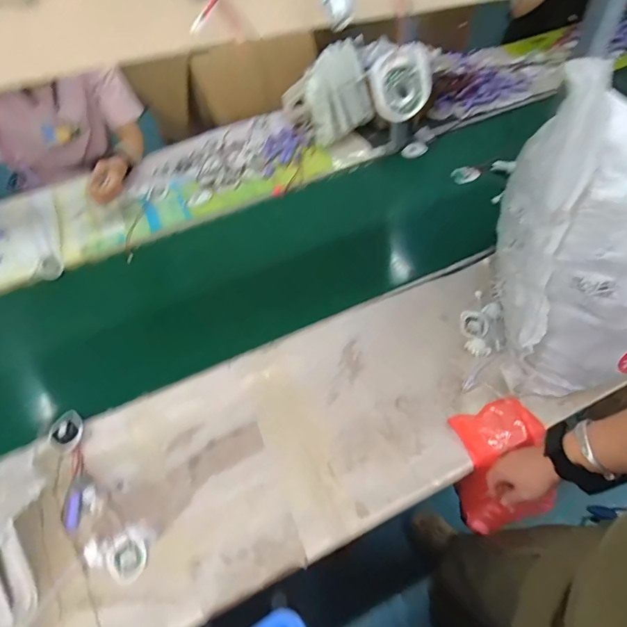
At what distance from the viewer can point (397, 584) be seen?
117.6 cm

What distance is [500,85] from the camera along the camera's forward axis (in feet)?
4.231

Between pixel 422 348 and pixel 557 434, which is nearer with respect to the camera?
pixel 557 434

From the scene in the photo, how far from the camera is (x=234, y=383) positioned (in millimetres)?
720

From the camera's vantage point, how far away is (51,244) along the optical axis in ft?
3.073

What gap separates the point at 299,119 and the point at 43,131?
26.94 inches

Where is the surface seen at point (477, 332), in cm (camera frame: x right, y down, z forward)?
(29.6, 3.5, 76.2)

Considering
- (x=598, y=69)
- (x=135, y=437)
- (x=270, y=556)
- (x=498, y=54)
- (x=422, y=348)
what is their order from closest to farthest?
(x=598, y=69) < (x=270, y=556) < (x=135, y=437) < (x=422, y=348) < (x=498, y=54)

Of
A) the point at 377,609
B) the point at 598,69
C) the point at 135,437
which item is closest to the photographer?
the point at 598,69

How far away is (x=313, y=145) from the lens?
3.700ft

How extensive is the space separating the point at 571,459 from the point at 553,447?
19 mm

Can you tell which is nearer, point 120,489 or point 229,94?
point 120,489

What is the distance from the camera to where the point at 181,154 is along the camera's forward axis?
3.780ft

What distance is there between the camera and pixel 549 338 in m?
0.598

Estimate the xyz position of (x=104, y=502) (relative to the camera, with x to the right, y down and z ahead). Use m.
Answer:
(-0.309, 0.279, 0.624)

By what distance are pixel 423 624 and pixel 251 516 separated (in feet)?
2.725

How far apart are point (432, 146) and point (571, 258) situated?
2.384ft

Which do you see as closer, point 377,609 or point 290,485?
point 290,485

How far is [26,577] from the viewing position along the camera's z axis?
0.554 m

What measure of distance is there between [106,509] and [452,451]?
1.713 ft

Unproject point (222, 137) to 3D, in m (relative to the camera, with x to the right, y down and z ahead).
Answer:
(-0.255, -0.490, 1.176)

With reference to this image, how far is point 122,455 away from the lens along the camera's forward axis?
2.202ft

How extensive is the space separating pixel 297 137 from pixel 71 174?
2.198 feet
